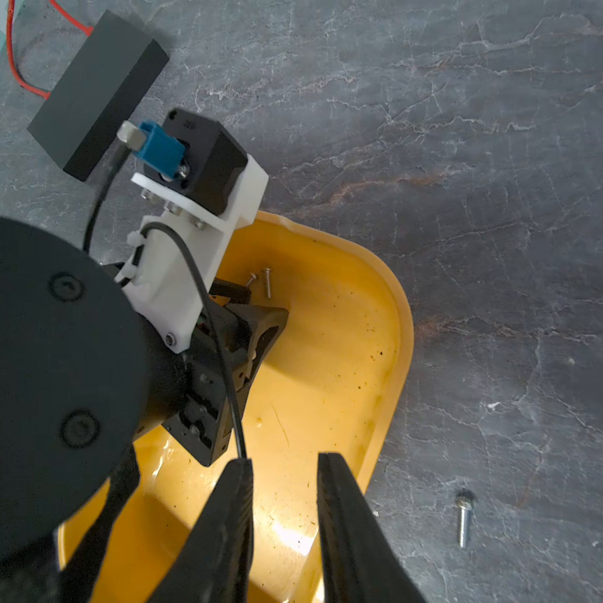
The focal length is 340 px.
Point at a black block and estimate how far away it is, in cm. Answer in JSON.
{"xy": [112, 72], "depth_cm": 35.6}
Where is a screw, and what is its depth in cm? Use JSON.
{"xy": [464, 503], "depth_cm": 19.2}
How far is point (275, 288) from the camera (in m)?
0.260
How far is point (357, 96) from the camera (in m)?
0.276
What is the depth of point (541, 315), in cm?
20.1
